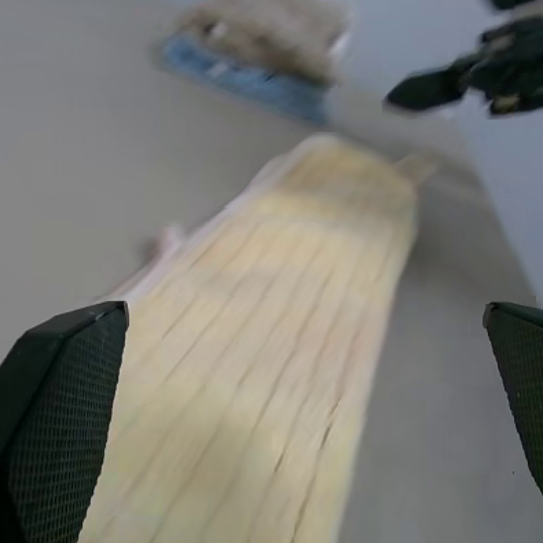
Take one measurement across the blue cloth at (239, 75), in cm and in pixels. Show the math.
True size ≈ 15.0 cm
Edge pixels: (164, 47), (325, 107)
Apparent size = √((325 − 164)² + (107 − 47)²) = 172 px
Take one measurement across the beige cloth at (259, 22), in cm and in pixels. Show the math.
True size ≈ 12.9 cm
Edge pixels: (196, 5), (344, 46)
Apparent size = √((344 − 196)² + (46 − 5)²) = 154 px
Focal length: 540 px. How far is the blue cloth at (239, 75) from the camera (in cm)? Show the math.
Depth = focal length × true size ÷ apparent size = 540 × 15.0 ÷ 172 = 47.1 cm
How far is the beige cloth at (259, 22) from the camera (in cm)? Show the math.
Depth = focal length × true size ÷ apparent size = 540 × 12.9 ÷ 154 = 45.2 cm
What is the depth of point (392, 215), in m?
0.377
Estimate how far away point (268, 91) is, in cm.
47.3
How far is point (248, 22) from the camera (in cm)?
44.0
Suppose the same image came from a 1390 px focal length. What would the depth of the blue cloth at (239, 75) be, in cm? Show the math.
Depth = focal length × true size ÷ apparent size = 1390 × 15.0 ÷ 172 = 121.2 cm
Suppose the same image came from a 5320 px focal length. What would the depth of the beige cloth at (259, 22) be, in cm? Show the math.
Depth = focal length × true size ÷ apparent size = 5320 × 12.9 ÷ 154 = 445.6 cm
